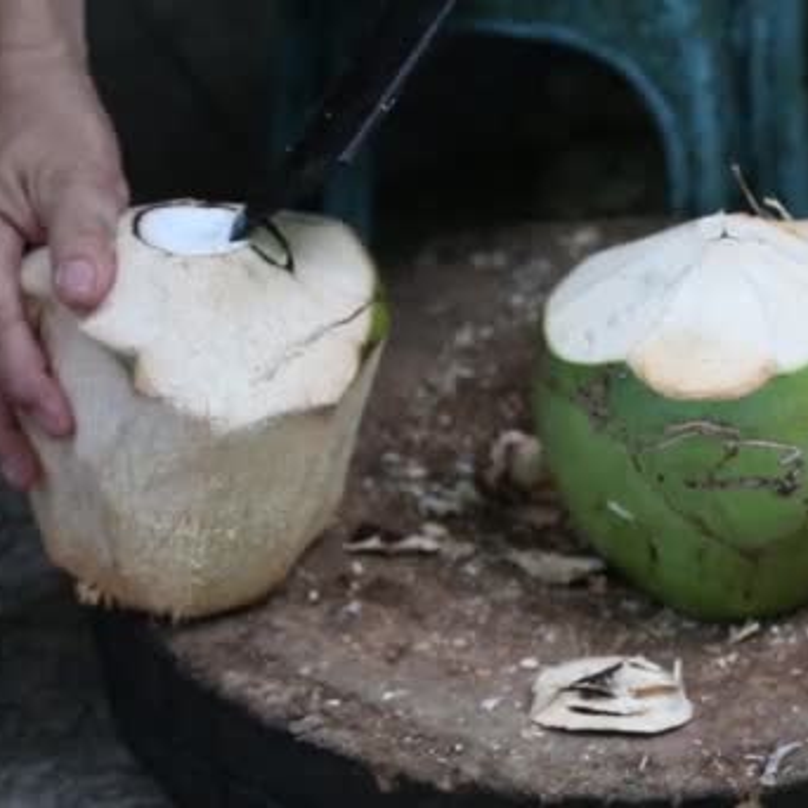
Q1. Who's farther from the camera here, point (769,341) or point (476,303)?
A1. point (476,303)

Q2. In this picture, how far from the camera is the green coconut at (728,409)?
A2. ~102.3 centimetres

Q3. Would the peeled white coconut at (204,405) be more than 200 centimetres from the camera in this shot?
A3. no

Q4. I want to know how far point (627,374) is from the camera.
A4. ~103.5 centimetres

